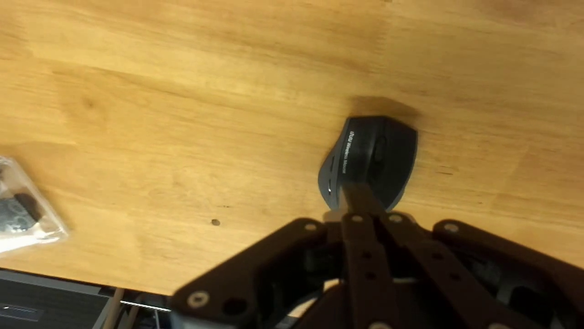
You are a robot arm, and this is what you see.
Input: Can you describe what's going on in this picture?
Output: A black computer mouse rests on a light wooden tabletop, with dark gripper parts reaching in from the bottom of the view. At the left edge is part of a clear plastic bag or package with something dark inside. Some dark items can be seen beyond the table's edge at the lower left.
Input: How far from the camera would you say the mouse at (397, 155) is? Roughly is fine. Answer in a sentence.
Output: The depth is 0.23 m.
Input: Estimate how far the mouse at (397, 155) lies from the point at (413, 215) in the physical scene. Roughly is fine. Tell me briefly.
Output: roughly 0.10 m
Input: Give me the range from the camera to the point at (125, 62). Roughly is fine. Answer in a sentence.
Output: The point at (125, 62) sits about 0.24 m away.
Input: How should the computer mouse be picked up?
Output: Grip it gently by its two sides, without pressing down on the buttons or wheel.
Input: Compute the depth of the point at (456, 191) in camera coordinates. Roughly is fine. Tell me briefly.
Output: 0.28 m.
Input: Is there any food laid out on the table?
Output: No, there's no food in view.
